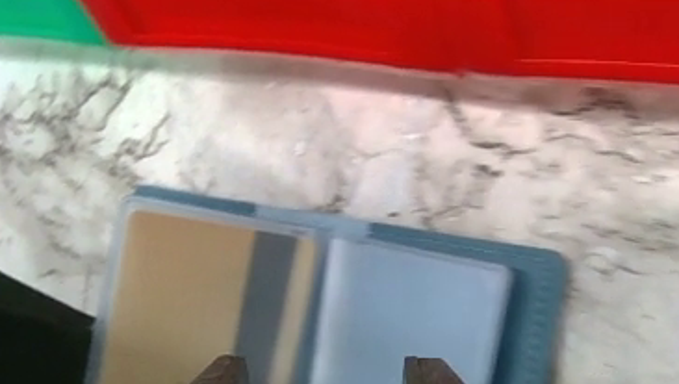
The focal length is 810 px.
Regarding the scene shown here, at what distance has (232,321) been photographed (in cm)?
24.3

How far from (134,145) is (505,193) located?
14.4 centimetres

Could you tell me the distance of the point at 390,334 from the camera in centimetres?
21.7

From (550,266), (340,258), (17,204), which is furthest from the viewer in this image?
(17,204)

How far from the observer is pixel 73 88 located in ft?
1.031

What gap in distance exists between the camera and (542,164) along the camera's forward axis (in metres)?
0.204

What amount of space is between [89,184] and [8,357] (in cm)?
10.3

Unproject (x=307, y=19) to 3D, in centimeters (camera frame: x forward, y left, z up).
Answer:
(20.2, 0.8, 4.2)

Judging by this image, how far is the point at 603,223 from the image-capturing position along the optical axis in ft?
0.637

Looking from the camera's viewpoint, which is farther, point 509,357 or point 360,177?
point 360,177

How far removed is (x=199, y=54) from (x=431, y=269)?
0.378ft

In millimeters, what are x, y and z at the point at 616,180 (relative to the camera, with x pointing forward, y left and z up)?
(193, -67, 2)

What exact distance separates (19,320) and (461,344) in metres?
0.115

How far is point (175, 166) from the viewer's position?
0.280 meters

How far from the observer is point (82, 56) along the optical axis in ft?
1.021

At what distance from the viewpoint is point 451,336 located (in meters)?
0.206

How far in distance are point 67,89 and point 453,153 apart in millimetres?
169

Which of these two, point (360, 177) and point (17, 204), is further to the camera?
point (17, 204)

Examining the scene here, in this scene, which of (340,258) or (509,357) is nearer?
(509,357)

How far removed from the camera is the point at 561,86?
7.99 inches

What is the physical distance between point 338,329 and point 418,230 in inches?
1.44

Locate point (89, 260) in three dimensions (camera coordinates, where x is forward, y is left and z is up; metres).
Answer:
(0.305, 0.094, -0.026)

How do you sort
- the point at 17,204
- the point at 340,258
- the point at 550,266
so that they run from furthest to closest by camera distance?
the point at 17,204 > the point at 340,258 > the point at 550,266
